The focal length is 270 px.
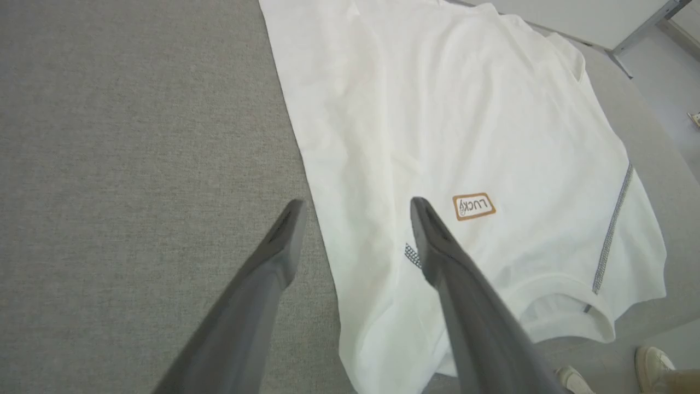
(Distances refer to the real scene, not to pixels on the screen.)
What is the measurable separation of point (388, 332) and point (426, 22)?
360 mm

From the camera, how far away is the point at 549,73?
365 millimetres

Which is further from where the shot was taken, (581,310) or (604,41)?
(604,41)

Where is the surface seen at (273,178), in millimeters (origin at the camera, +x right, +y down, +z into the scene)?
(-56, -7, 201)

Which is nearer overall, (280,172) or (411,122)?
(280,172)

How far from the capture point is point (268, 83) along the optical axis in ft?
0.76

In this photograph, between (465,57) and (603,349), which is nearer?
(603,349)

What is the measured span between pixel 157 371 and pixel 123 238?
0.265 feet

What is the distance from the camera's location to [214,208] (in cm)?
18.2

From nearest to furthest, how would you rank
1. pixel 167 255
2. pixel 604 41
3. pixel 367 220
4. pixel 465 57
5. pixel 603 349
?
pixel 167 255 → pixel 367 220 → pixel 603 349 → pixel 465 57 → pixel 604 41

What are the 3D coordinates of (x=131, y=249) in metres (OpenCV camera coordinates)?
(-0.133, 0.038, 0.161)

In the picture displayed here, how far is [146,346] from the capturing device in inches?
5.77

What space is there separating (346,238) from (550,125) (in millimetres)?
293

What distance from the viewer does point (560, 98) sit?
34.4 centimetres

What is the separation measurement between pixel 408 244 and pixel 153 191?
7.20 inches

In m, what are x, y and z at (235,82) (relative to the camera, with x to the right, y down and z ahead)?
(-0.094, -0.089, 0.224)

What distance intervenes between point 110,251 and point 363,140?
0.629 ft

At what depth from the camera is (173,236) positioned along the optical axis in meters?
0.17

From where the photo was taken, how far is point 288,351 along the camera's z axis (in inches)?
6.47

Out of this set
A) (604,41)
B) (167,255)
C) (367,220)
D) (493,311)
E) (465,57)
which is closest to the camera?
(493,311)

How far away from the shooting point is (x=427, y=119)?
263mm

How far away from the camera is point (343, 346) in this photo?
6.73 inches

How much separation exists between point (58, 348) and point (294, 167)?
6.79 inches
